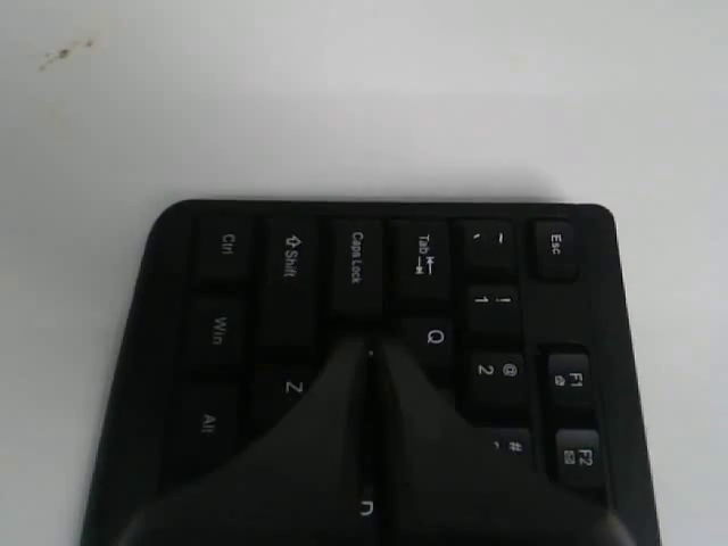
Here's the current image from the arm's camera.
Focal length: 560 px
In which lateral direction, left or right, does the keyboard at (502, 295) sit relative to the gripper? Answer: The answer is right.
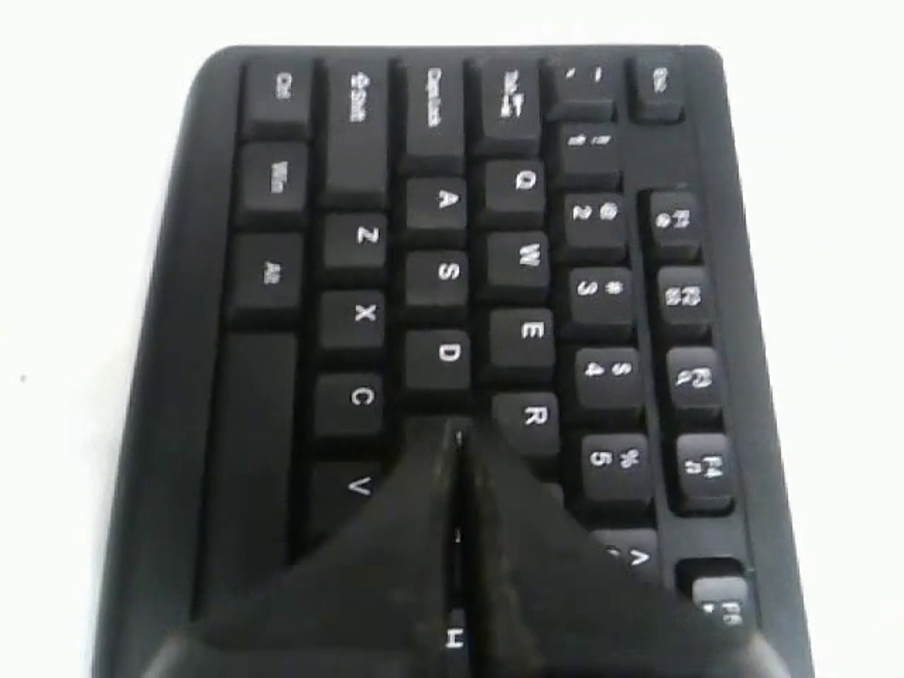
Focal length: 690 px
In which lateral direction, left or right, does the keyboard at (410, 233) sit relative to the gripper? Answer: The answer is left.
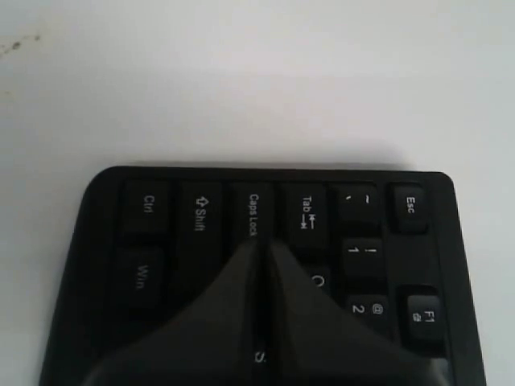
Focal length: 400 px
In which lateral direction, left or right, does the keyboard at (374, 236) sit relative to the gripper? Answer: The answer is right.
